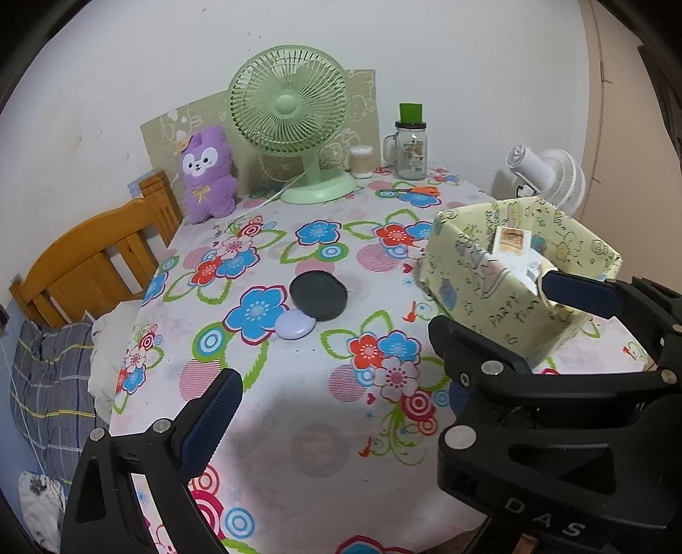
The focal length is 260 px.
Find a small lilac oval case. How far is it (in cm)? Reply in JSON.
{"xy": [292, 326], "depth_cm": 27.2}
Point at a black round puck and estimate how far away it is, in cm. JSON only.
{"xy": [316, 291], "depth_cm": 28.9}
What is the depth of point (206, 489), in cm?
15.5
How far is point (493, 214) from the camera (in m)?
0.25
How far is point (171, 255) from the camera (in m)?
0.43
